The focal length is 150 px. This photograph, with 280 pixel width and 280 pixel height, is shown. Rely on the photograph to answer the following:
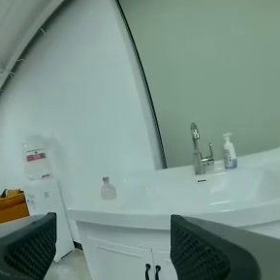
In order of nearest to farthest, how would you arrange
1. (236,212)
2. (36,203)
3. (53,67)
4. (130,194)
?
(236,212) < (130,194) < (36,203) < (53,67)

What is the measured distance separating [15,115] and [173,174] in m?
2.456

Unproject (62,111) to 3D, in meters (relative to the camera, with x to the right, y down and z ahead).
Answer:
(-0.736, -0.278, 1.261)

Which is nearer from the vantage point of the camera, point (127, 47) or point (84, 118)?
point (127, 47)

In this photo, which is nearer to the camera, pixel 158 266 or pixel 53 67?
pixel 158 266

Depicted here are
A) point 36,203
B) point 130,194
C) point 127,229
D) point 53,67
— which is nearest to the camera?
point 127,229

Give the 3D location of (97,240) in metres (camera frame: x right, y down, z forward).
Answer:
(-0.155, 0.409, 0.501)

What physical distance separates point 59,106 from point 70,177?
28.36 inches

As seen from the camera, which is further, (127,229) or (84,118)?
(84,118)

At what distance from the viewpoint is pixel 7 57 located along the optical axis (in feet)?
5.301

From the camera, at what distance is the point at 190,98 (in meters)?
0.956

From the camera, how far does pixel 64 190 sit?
1299 mm

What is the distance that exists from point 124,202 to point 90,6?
1.685 m

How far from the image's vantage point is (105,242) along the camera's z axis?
19.13 inches

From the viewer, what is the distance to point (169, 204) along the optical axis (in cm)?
45.4

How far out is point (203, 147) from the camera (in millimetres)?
923

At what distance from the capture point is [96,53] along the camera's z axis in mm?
1068

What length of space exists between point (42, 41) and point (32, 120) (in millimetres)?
1084

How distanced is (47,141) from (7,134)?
1.561 metres

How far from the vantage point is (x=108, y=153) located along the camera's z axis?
105.3 centimetres

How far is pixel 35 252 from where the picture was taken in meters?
0.050

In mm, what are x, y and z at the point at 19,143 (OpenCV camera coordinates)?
(-1829, 55, 1751)

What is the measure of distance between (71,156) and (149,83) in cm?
91.8
